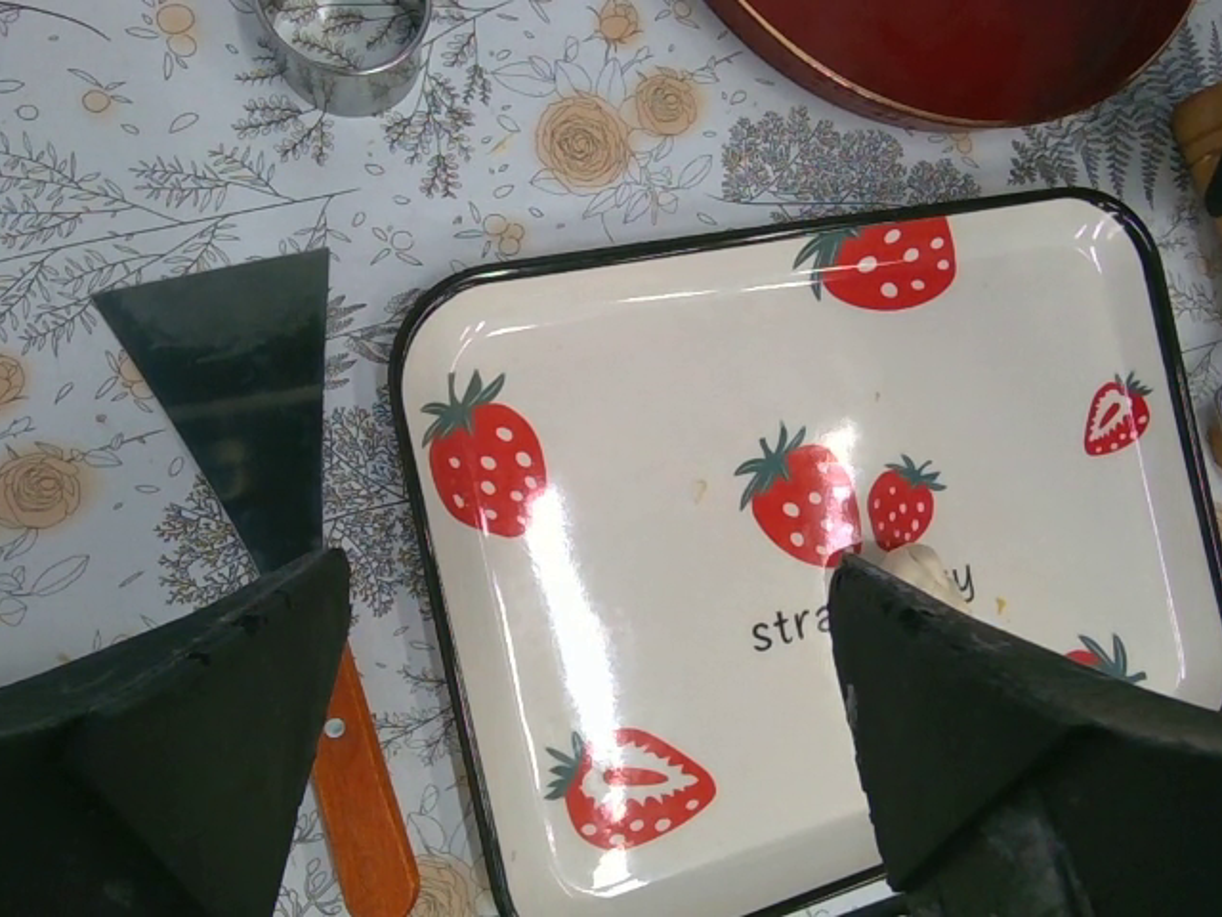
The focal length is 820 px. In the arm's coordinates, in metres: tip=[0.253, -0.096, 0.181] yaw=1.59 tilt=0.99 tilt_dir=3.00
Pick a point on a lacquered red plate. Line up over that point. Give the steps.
Lacquered red plate: at (919, 62)
Where the gripper would land: (482, 558)
Gap right in the image ≈ 0.190 m
Gap up in the image ≈ 0.222 m
Image right, in the arm's axes = (cos(yaw), sin(yaw)) = (cos(1.59), sin(1.59)) = (-0.019, 1.000)
Image up, in the arm's axes = (-sin(yaw), cos(yaw)) = (-1.000, -0.019)
Move = gap right × image right + gap up × image up = 0.190 × (-0.019, 1.000) + 0.222 × (-1.000, -0.019) = (-0.226, 0.186) m
New position = tip + move = (0.253, -0.096) + (-0.226, 0.186) = (0.027, 0.090) m
Length of the move = √((-0.226)² + 0.186²) = 0.293 m
Lined up before the move (within 0.02 m)? 0.293 ≥ 0.02, so no
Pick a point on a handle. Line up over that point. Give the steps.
Handle: at (367, 839)
Where the gripper would land: (482, 558)
Gap right in the image ≈ -0.040 m
Gap up in the image ≈ -0.096 m
Image right, in the arm's axes = (cos(yaw), sin(yaw)) = (cos(1.59), sin(1.59)) = (-0.019, 1.000)
Image up, in the arm's axes = (-sin(yaw), cos(yaw)) = (-1.000, -0.019)
Move = gap right × image right + gap up × image up = -0.040 × (-0.019, 1.000) + (-0.096) × (-1.000, -0.019) = (0.097, -0.038) m
New position = tip + move = (0.253, -0.096) + (0.097, -0.038) = (0.350, -0.134) m
Length of the move = √(0.097² + (-0.038)²) = 0.104 m
Lined up before the move (within 0.02 m)? 0.104 ≥ 0.02, so no
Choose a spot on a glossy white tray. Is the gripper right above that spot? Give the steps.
Glossy white tray: at (936, 339)
Where the gripper would land: (482, 558)
Gap right in the image ≈ 0.198 m
Gap up in the image ≈ 0.097 m
Image right, in the arm's axes = (cos(yaw), sin(yaw)) = (cos(1.59), sin(1.59)) = (-0.019, 1.000)
Image up, in the arm's axes = (-sin(yaw), cos(yaw)) = (-1.000, -0.019)
Move = gap right × image right + gap up × image up = 0.198 × (-0.019, 1.000) + 0.097 × (-1.000, -0.019) = (-0.101, 0.196) m
New position = tip + move = (0.253, -0.096) + (-0.101, 0.196) = (0.152, 0.100) m
Length of the move = √((-0.101)² + 0.196²) = 0.220 m
Lined up (within 0.02 m)? 0.220 ≥ 0.02, so no
